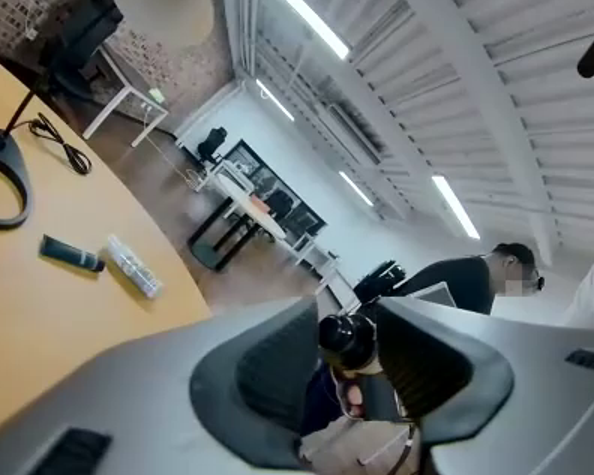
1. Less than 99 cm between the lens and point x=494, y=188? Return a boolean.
False
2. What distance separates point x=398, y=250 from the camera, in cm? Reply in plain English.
Point x=398, y=250 lies at roughly 484 cm from the camera.
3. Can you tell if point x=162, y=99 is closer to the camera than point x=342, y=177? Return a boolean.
True
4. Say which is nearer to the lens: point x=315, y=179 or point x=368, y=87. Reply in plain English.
Between point x=315, y=179 and point x=368, y=87, the one closer to the camera is point x=368, y=87.
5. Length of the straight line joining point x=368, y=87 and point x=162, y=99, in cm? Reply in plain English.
Between point x=368, y=87 and point x=162, y=99, the distance is 281 cm.
